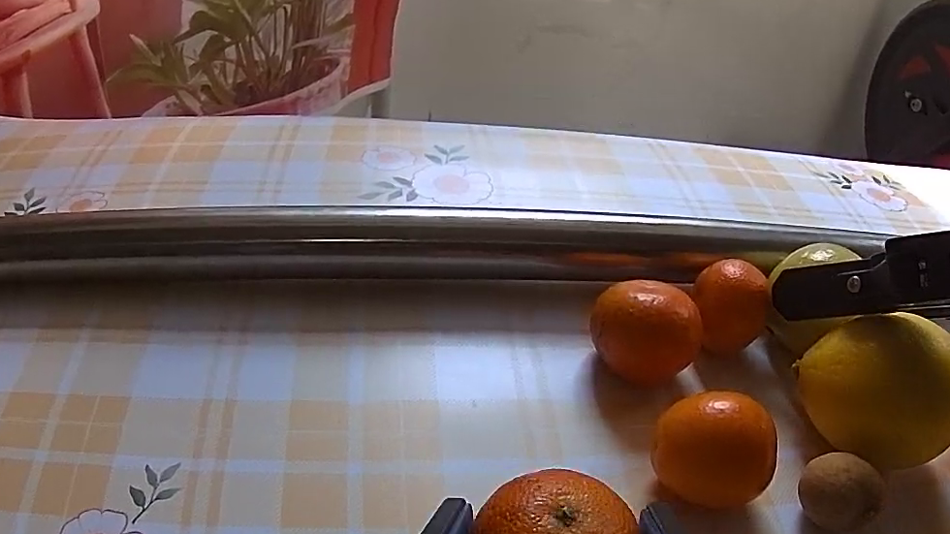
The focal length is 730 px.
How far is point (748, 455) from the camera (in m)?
0.205
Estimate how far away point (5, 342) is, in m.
0.214
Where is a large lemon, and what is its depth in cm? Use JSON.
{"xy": [885, 383], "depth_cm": 21.8}
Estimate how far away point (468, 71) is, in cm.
130.8
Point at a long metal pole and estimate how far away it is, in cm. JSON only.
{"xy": [228, 243], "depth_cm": 24.7}
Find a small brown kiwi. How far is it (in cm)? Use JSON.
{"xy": [842, 492], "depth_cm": 21.0}
